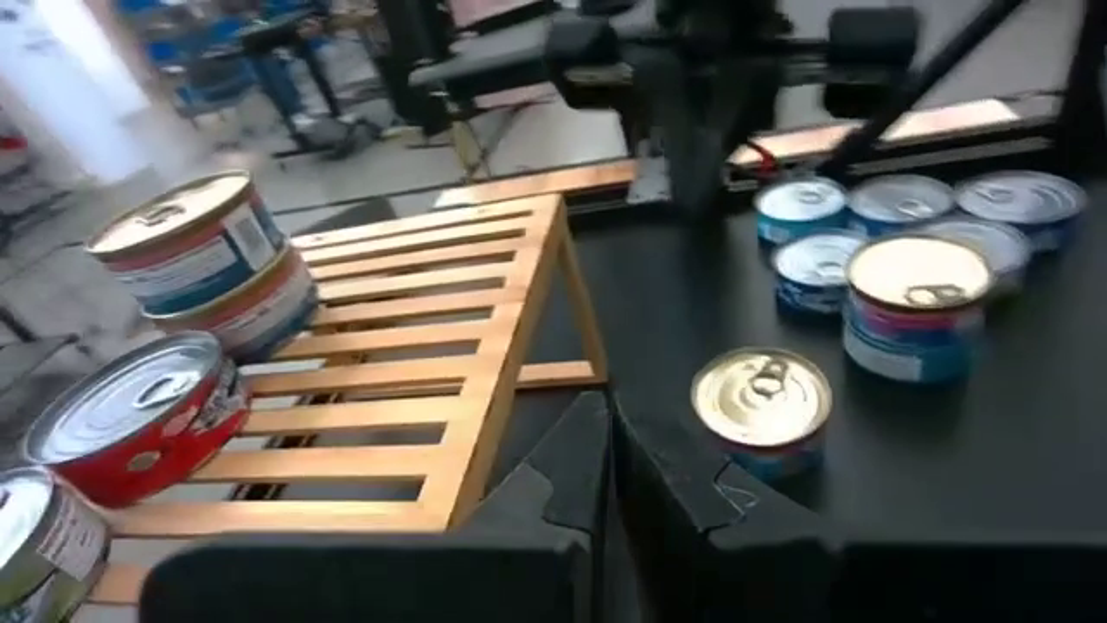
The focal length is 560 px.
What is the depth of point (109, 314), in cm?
286.5
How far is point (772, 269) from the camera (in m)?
0.533
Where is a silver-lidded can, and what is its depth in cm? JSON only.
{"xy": [758, 388], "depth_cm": 37.1}
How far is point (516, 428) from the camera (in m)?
0.460
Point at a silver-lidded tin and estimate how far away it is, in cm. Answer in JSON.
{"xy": [1031, 199], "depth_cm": 46.3}
